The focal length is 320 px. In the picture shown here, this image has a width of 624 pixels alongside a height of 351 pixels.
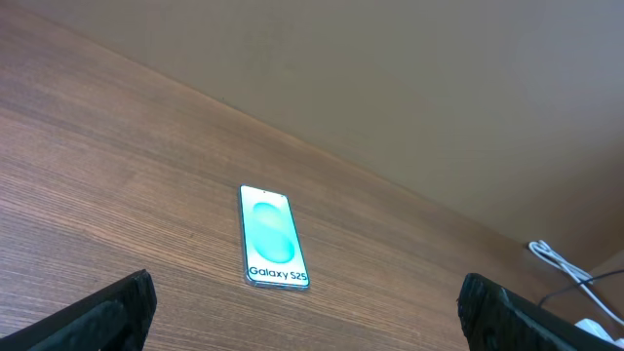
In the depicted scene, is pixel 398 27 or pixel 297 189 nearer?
pixel 297 189

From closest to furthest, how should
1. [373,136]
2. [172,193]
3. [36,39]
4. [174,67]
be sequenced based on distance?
[172,193]
[36,39]
[174,67]
[373,136]

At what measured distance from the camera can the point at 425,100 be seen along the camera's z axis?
1.966 ft

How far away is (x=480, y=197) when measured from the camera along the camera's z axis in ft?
2.397

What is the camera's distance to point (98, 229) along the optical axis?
26.7 cm

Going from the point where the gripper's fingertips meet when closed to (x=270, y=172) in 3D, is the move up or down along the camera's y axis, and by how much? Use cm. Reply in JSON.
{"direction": "up", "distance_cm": 4.0}

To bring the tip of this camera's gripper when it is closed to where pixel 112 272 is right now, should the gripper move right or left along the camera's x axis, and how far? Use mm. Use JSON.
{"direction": "left", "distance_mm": 155}

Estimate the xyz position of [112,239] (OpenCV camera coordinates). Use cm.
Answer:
(-16.9, 5.3, 26.6)

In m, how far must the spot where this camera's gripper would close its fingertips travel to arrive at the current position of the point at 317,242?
0.310

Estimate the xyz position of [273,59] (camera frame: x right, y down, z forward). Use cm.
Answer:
(-6.8, -20.2, 54.8)

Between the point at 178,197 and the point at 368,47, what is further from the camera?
the point at 368,47

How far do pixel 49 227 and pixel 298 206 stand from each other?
0.272 metres

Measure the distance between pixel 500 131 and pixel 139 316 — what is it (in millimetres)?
712

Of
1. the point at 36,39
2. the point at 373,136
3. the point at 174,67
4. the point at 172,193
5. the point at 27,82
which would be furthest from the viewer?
the point at 373,136

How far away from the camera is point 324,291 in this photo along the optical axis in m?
0.342

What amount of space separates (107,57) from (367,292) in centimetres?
52.7

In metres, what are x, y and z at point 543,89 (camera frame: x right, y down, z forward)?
(0.437, -0.165, 0.593)

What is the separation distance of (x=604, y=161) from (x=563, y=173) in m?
0.086

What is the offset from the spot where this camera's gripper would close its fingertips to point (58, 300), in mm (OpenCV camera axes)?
(-171, 50, 116)

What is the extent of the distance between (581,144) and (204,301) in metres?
0.791

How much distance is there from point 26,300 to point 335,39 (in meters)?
0.507

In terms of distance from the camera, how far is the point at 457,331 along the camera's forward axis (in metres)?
0.399

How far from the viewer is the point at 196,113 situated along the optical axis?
1.646 ft

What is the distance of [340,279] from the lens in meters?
0.368

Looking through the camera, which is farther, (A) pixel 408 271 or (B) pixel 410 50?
(B) pixel 410 50

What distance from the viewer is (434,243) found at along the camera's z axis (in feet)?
1.857

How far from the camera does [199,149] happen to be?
430mm
